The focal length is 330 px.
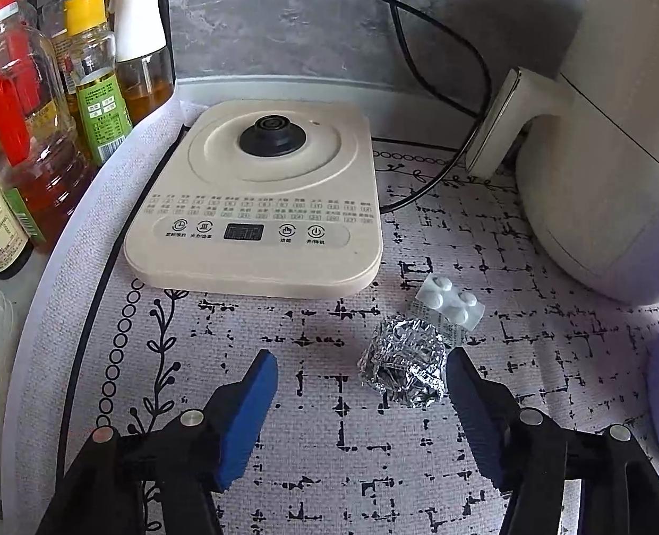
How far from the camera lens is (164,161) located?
282mm

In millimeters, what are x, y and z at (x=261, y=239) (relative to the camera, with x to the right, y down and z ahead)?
(-41, -17, 194)

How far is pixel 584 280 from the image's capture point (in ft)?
0.692

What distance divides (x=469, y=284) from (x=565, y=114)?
165 mm

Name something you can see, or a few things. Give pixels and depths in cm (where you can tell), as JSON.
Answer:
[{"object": "crumpled foil ball", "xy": [403, 359], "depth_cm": 14.0}, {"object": "white air fryer", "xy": [641, 143]}, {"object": "white pill blister pack", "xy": [447, 304], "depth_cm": 18.2}]

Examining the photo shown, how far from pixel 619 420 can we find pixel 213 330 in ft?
0.974

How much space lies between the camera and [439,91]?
30.1cm

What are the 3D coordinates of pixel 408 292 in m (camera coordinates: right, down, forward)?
(0.052, 0.016, 0.211)

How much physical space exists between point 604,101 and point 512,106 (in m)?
0.077

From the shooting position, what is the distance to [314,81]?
11.90 inches

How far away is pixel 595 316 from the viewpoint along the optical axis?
208mm

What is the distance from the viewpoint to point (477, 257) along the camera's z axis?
0.234 meters

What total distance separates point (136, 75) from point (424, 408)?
0.345m

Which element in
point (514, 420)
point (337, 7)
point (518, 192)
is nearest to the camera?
point (514, 420)

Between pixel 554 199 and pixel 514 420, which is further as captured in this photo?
pixel 554 199

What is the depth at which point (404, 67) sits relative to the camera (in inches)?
11.32

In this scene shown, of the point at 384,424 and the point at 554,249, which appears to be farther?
the point at 554,249

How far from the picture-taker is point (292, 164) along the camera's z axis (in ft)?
0.791
